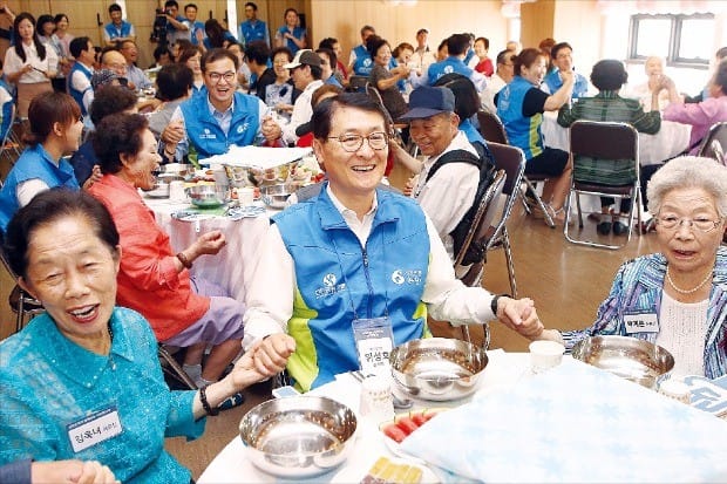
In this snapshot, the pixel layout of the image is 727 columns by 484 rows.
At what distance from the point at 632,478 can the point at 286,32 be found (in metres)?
12.1

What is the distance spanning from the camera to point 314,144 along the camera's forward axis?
6.84ft

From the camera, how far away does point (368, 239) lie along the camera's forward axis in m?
2.01

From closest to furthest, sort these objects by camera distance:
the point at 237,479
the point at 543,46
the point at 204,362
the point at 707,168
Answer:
the point at 237,479 → the point at 707,168 → the point at 204,362 → the point at 543,46

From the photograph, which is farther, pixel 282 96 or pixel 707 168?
pixel 282 96

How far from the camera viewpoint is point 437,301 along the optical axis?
211 centimetres

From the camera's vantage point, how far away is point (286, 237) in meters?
1.96

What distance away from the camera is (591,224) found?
5812 mm

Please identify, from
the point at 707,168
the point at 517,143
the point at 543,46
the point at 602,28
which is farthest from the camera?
the point at 602,28

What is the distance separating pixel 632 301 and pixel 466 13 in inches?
470

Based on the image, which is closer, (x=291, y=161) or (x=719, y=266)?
(x=719, y=266)

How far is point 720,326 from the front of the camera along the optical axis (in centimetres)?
187

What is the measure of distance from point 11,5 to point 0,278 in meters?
9.14

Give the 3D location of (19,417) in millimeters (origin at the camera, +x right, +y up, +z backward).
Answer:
(-670, -343, -1354)

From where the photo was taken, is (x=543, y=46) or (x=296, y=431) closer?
(x=296, y=431)

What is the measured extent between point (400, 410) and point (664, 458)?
56cm

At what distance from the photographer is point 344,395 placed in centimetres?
156

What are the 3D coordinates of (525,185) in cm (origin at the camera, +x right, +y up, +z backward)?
(148, 51, -632)

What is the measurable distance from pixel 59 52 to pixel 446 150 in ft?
30.9

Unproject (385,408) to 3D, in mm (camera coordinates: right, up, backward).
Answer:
(45, -347, -1447)

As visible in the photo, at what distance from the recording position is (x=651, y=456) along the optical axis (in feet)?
3.61

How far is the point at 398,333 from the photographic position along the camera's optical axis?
203 cm

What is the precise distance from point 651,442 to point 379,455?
0.49 m
